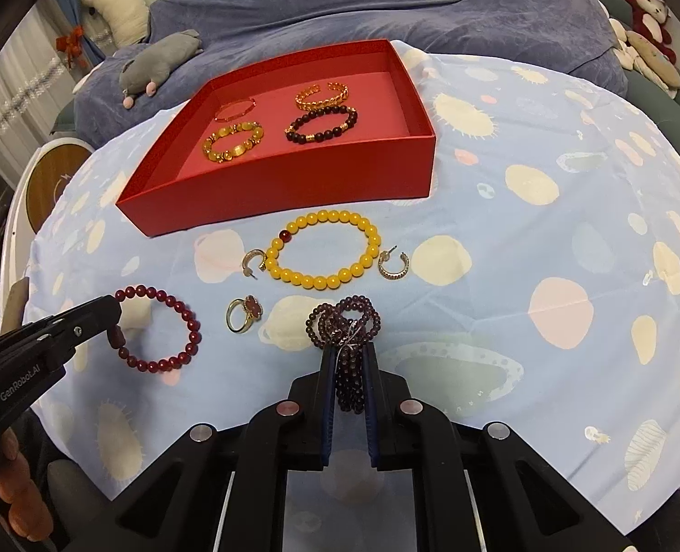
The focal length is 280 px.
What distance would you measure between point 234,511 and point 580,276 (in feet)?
0.66

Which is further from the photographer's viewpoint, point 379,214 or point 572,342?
point 379,214

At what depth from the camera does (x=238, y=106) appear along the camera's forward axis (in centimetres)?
30.7

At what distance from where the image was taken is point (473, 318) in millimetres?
134

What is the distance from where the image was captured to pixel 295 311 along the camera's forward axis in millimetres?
156

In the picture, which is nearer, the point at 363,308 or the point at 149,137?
the point at 363,308

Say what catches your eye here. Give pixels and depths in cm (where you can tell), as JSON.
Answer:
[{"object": "ring", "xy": [245, 314]}, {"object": "dark red bead bracelet", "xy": [184, 317]}, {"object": "grey plush toy", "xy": [161, 60]}, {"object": "red box", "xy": [275, 197], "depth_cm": 17.8}, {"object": "yellow bead bracelet", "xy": [323, 249]}, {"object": "coiled purple bead bracelet", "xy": [346, 320]}]

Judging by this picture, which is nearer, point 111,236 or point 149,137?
point 111,236

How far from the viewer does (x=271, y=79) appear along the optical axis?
0.30 meters

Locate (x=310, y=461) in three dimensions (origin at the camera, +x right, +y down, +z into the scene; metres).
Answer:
(-0.008, 0.049, 0.064)

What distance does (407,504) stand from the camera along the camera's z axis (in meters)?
0.10

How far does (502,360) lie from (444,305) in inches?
1.68

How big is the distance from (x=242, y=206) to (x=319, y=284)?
3.26 inches

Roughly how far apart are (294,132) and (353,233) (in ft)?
0.46

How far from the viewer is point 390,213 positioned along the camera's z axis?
0.18m

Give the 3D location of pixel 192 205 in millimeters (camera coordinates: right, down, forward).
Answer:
(-107, -51, 181)

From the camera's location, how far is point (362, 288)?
0.508 feet

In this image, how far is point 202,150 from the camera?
0.26 m
